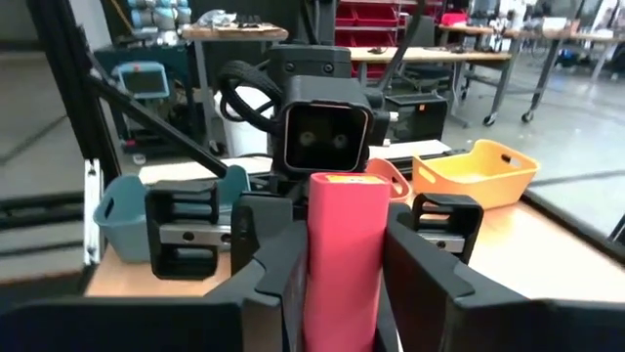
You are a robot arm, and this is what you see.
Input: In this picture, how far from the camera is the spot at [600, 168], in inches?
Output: approximately 101.5 in
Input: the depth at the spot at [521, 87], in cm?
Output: approximately 360.5 cm
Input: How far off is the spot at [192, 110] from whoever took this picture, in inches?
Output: approximately 98.8 in
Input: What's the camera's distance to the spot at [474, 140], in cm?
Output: approximately 303.3 cm
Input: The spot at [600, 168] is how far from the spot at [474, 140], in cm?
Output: approximately 97.5 cm
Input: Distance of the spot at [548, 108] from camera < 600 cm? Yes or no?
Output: yes
